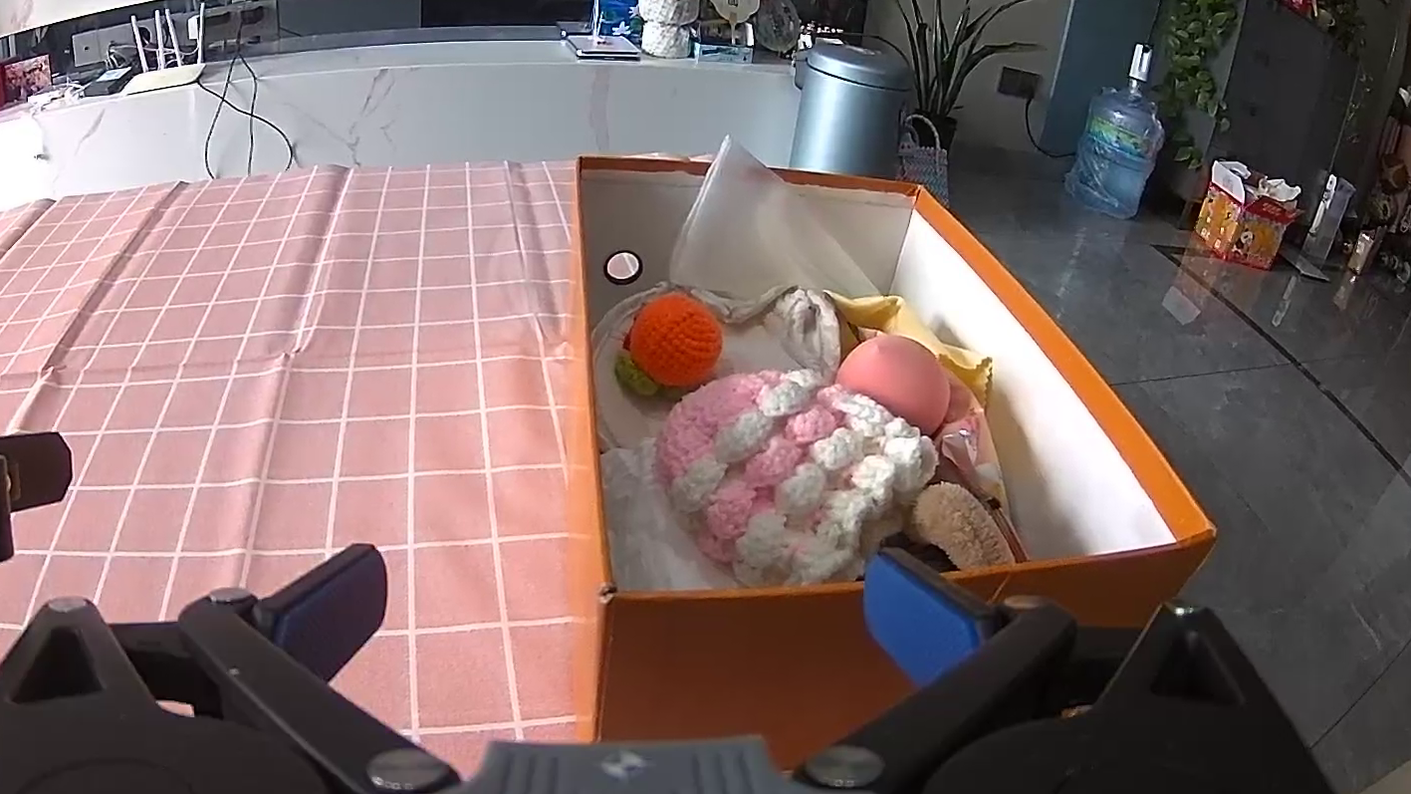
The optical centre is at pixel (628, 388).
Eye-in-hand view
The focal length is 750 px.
> What is the position of the orange crocheted ball in cm, measured from the camera along the axes x right, y down, z forward?
(2.1, -1.6, 33.2)
